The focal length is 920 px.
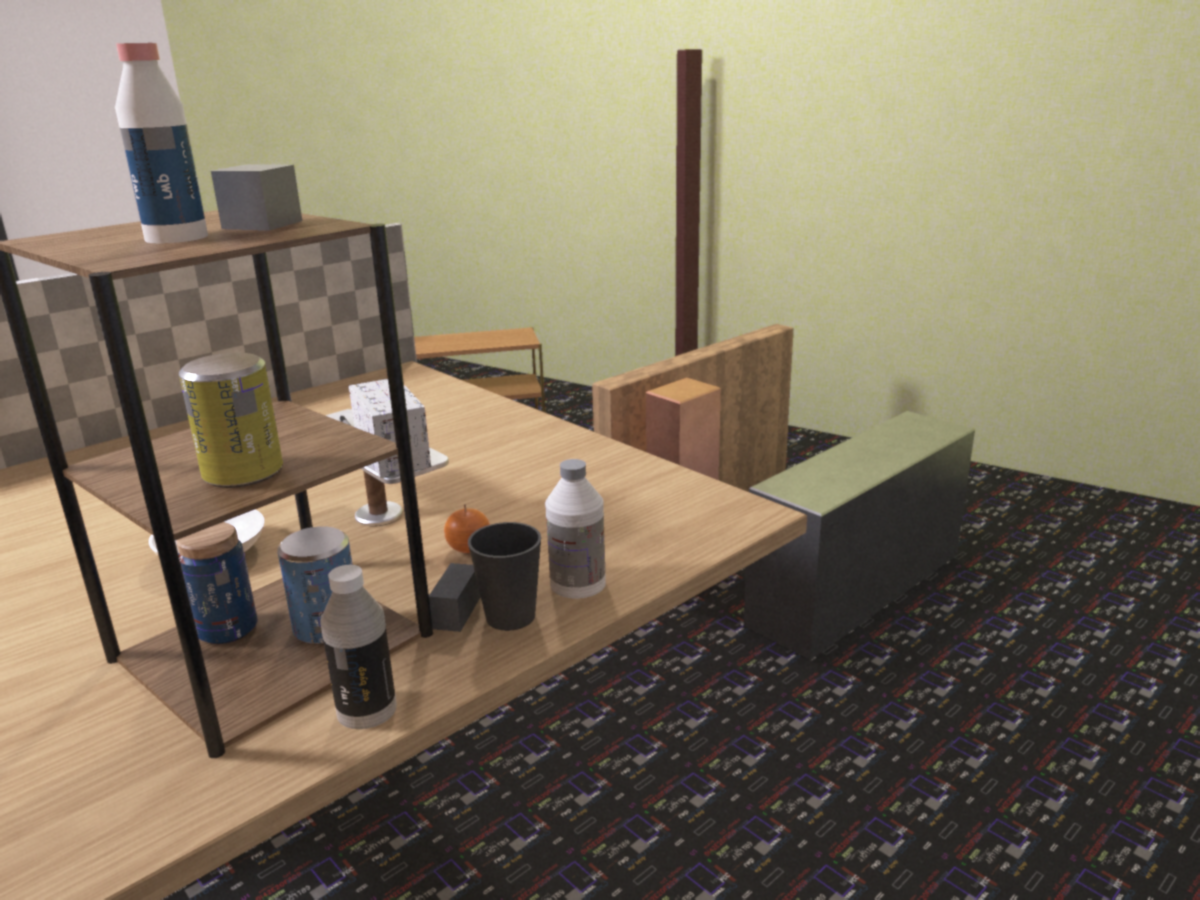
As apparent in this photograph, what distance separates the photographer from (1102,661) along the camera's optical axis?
2334 mm

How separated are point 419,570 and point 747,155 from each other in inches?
116.95

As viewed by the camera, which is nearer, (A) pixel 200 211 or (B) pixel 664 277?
(A) pixel 200 211

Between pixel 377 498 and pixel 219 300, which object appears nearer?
pixel 377 498

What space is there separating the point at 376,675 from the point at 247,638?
0.231 m

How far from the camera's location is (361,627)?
2.752ft

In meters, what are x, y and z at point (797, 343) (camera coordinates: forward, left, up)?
(3.709, -0.799, 0.431)

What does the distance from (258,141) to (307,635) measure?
4810 millimetres

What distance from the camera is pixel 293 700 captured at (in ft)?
2.987

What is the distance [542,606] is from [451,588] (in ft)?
0.362

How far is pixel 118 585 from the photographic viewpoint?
44.66 inches

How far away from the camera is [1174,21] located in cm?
268.8

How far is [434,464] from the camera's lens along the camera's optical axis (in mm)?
1164

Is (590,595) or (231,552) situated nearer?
(231,552)

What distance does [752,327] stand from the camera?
379.7 cm

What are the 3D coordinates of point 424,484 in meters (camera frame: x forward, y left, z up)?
(1.380, 0.264, -0.052)

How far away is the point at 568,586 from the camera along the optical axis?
1.074 m
